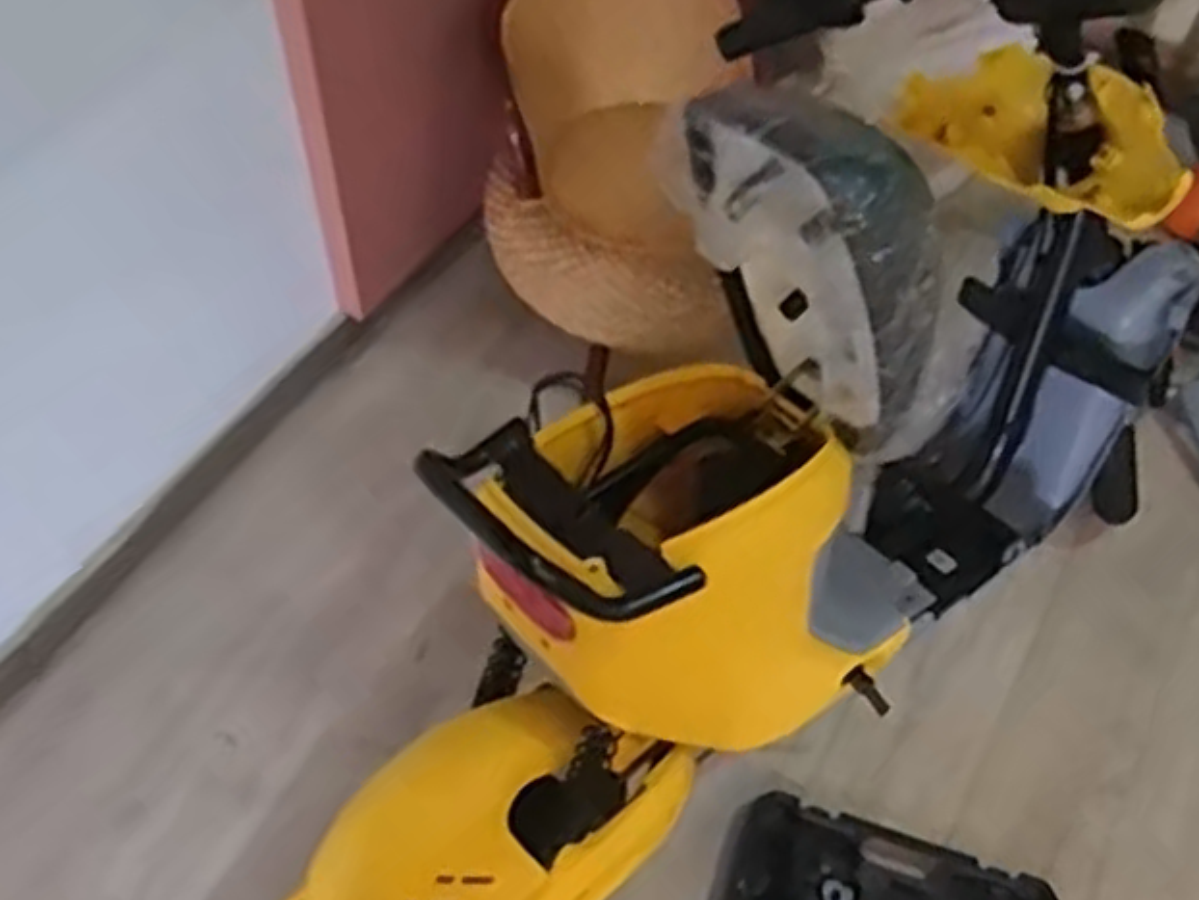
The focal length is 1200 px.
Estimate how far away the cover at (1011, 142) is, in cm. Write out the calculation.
Opposite edges: (908, 78), (1184, 198)
Actual span ≈ 33.0 cm
Span in pixels = √((1184 − 908)² + (198 − 78)²) = 301 px
Distance = focal length × actual span ÷ span in pixels = 1200 × 33.0 ÷ 301 = 131.6 cm
